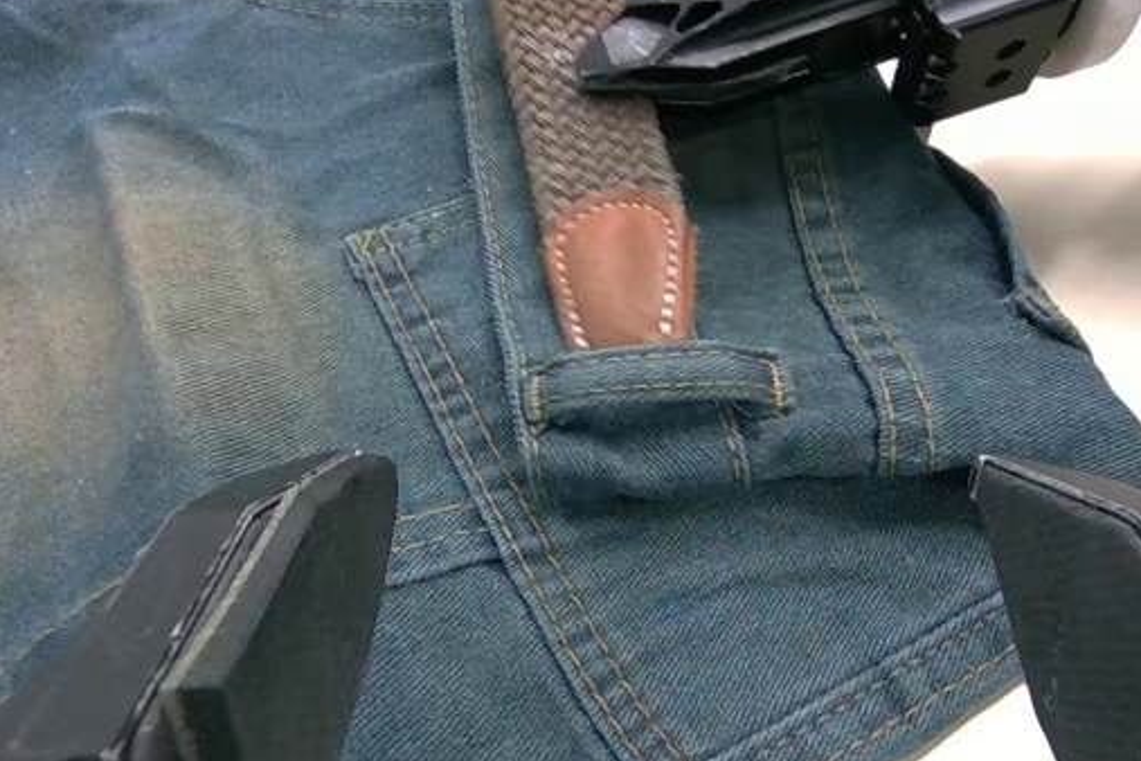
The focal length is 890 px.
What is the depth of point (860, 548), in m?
0.175
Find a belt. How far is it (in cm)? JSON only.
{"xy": [581, 120], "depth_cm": 20.8}
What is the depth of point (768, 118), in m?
0.227
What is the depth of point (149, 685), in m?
0.055
